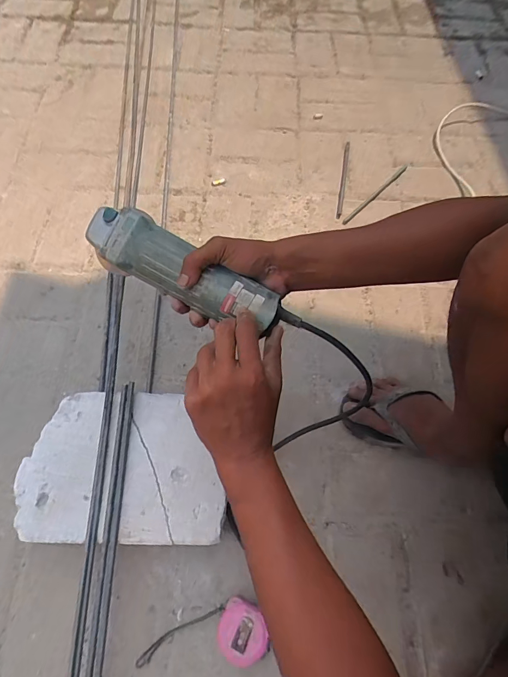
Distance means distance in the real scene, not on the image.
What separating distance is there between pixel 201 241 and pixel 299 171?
0.287 m

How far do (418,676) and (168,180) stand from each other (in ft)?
3.136

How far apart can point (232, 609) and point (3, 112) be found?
3.913 feet

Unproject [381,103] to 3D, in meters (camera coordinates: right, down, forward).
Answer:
(0.336, -0.620, 0.990)

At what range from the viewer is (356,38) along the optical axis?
3.962 feet

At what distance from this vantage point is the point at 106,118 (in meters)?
0.921

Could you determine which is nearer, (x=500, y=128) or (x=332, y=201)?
(x=332, y=201)

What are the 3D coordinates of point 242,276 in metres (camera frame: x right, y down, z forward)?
(-0.012, -0.065, 0.392)

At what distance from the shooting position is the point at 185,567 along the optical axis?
0.527 meters

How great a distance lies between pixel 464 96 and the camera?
3.421ft

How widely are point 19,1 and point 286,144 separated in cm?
110.3

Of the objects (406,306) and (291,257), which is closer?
(291,257)

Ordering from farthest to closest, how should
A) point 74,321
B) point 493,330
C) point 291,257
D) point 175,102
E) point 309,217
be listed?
point 175,102
point 309,217
point 74,321
point 291,257
point 493,330

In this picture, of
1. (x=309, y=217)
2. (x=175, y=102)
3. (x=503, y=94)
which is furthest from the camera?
(x=503, y=94)

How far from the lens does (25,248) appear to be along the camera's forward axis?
0.756m

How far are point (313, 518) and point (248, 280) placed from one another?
38.1 centimetres

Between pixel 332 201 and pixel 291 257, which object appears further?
pixel 332 201

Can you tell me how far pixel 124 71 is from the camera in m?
1.021

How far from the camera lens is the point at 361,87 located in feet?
3.383

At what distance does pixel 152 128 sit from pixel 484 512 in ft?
3.448

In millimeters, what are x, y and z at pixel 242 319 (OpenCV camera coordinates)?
(-10, -18, 351)

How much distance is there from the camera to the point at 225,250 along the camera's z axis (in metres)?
0.380

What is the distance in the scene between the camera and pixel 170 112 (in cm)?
95.4
